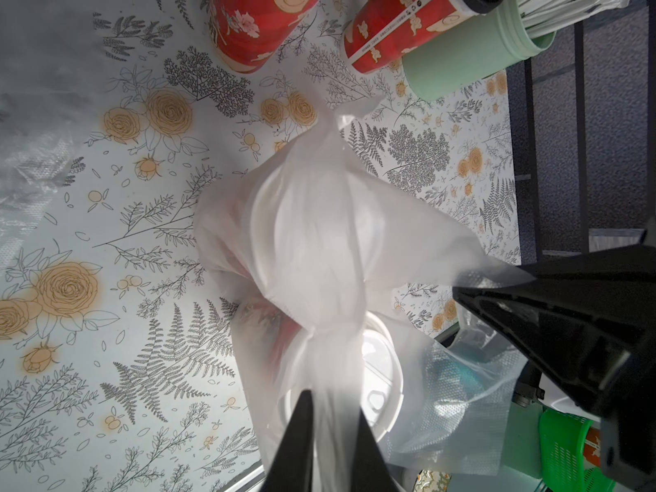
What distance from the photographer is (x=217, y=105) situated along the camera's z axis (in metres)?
0.29

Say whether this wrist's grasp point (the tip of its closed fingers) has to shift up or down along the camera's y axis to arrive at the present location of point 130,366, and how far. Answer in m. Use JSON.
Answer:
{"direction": "down", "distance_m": 0.057}

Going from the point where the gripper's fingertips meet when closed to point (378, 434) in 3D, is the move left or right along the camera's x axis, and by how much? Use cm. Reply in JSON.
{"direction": "right", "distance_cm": 3.5}

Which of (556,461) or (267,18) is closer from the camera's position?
(267,18)

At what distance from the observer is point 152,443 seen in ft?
0.89

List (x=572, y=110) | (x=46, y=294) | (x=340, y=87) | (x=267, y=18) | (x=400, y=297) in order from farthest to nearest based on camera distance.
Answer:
(x=572, y=110) → (x=400, y=297) → (x=340, y=87) → (x=46, y=294) → (x=267, y=18)

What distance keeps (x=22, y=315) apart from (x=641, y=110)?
2.864 ft

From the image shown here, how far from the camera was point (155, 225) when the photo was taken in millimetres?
263

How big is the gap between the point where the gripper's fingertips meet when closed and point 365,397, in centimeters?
10.3

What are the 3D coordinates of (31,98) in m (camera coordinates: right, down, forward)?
(-0.236, -0.109, 0.214)

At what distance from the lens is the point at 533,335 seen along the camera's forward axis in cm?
14.7

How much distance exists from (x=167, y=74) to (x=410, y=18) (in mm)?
241

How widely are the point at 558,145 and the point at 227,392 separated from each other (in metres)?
0.75

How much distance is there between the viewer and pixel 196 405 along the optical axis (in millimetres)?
291

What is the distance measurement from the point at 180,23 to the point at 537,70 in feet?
2.25

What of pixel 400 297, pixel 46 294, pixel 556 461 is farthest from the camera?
pixel 556 461

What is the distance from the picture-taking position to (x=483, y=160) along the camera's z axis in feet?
1.78

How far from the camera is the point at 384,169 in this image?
1.352ft

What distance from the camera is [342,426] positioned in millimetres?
80

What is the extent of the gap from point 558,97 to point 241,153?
65.4 centimetres

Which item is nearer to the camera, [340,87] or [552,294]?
[552,294]

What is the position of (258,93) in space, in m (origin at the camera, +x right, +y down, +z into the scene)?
(-0.079, -0.160, 0.308)

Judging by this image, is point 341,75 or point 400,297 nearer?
point 341,75

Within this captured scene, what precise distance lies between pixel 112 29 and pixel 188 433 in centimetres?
36.9

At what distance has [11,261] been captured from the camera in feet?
0.70

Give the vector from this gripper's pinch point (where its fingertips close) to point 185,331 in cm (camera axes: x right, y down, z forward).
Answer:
(-14.5, 3.3, 18.6)

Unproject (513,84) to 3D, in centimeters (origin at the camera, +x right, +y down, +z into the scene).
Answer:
(41.7, -33.9, 62.7)
